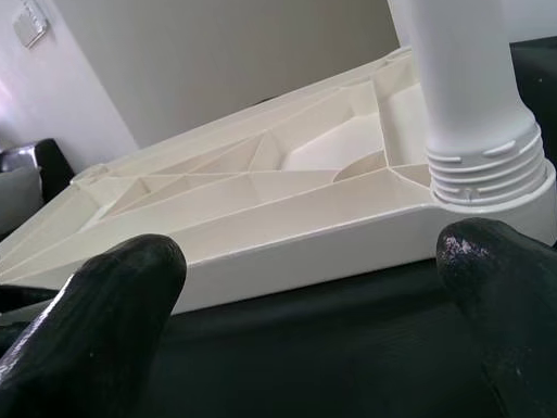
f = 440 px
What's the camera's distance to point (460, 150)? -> 0.182 m
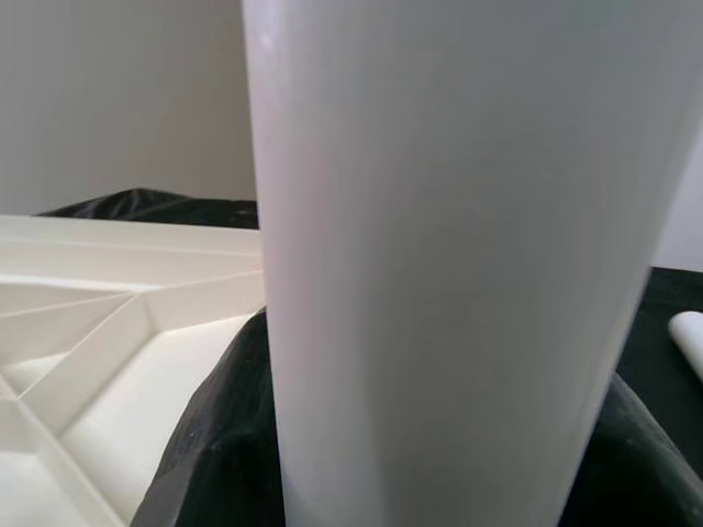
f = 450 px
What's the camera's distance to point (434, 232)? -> 0.045 m
